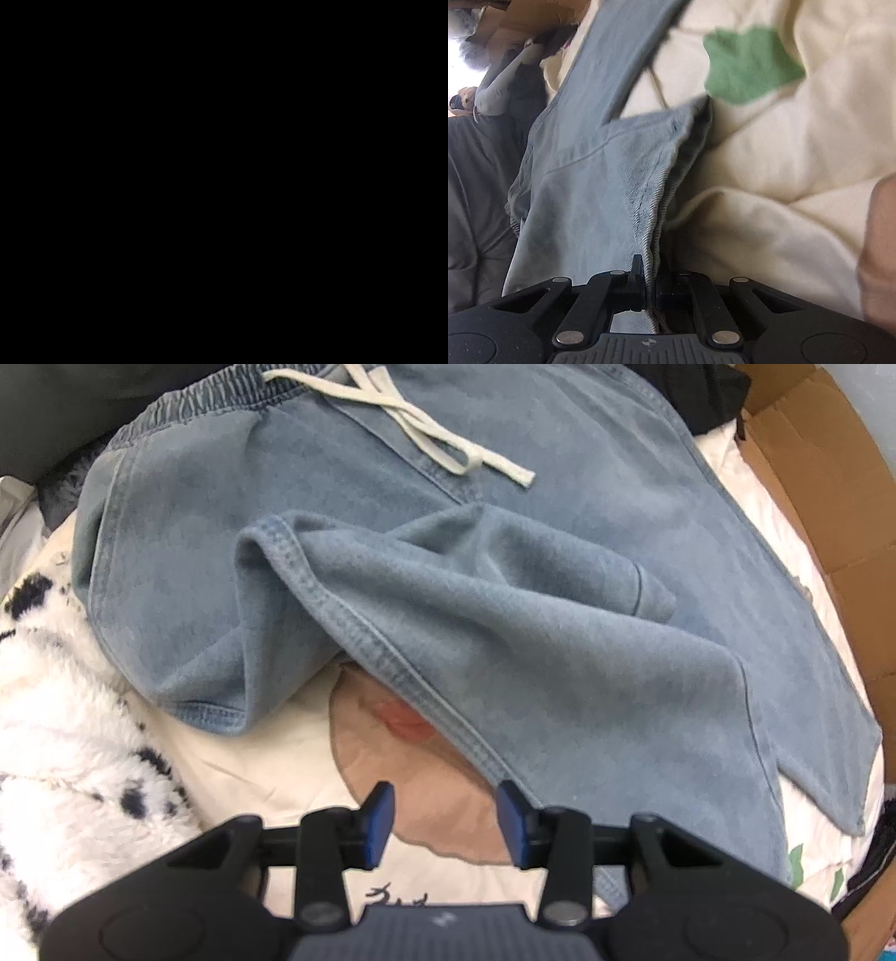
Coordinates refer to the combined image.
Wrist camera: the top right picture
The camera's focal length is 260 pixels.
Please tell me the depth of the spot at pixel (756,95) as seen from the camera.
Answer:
12.3 centimetres.
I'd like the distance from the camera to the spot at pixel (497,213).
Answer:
67.1 centimetres.
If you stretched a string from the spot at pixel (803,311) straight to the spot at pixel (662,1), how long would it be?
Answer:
25.1 centimetres.
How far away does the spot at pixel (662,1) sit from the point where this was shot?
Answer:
20.5 centimetres.
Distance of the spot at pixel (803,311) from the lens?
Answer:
6.3 centimetres.
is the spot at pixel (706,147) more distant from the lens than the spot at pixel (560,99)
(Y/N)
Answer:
N.
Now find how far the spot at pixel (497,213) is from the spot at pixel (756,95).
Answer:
79.2 centimetres.
